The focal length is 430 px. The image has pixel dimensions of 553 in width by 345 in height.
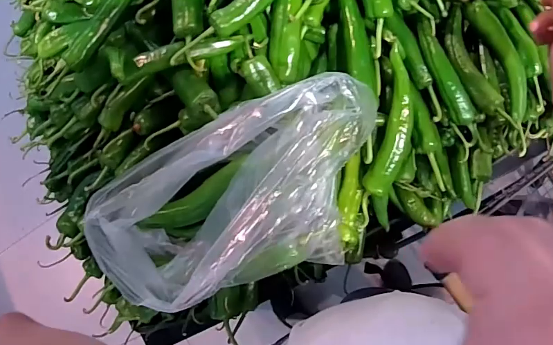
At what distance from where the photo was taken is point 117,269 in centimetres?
30.1

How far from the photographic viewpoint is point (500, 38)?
47.9 cm

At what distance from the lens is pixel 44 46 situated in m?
0.519

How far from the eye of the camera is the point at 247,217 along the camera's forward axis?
334 millimetres

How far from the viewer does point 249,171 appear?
38.2 cm

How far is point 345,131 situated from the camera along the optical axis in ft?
1.108
